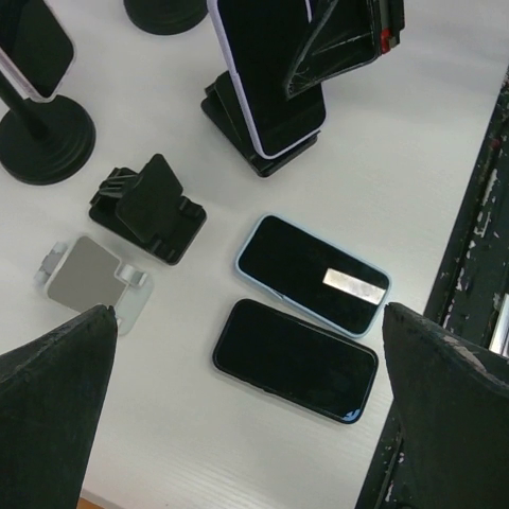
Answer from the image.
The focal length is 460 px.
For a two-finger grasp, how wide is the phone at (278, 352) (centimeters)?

approx. 7.4 centimeters

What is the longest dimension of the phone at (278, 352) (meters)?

approx. 0.149 meters

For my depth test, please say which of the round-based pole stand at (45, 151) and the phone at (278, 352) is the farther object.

the round-based pole stand

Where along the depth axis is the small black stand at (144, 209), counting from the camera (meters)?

approx. 0.421 meters

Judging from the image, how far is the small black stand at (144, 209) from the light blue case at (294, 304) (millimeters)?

approx. 171 millimeters

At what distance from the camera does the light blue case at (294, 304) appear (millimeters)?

approx. 457 millimeters

